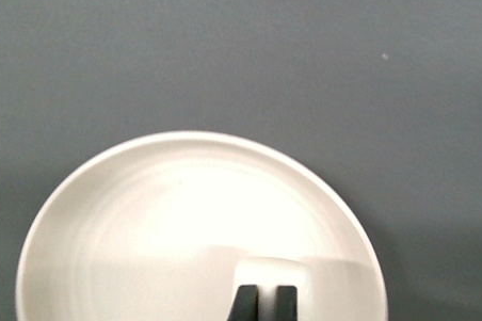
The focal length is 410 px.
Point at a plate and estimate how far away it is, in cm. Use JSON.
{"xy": [140, 247], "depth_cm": 21.2}
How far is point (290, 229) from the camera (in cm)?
20.0
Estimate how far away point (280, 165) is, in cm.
18.8
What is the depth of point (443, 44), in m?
0.213
